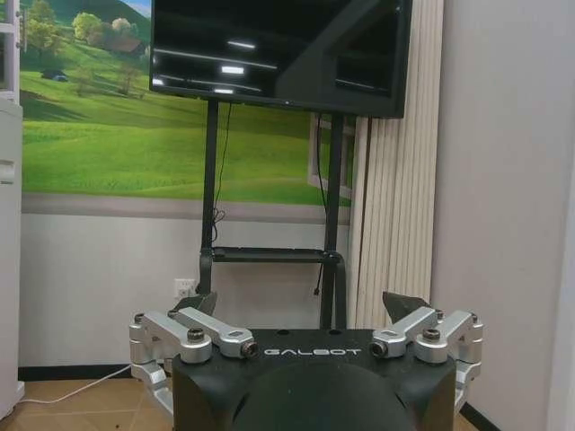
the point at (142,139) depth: 4.7 feet
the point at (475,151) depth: 4.3 feet
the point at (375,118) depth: 4.5 feet
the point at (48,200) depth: 4.5 feet
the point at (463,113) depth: 4.6 feet
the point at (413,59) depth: 4.7 feet
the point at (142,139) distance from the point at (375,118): 3.1 feet
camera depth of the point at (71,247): 4.6 feet
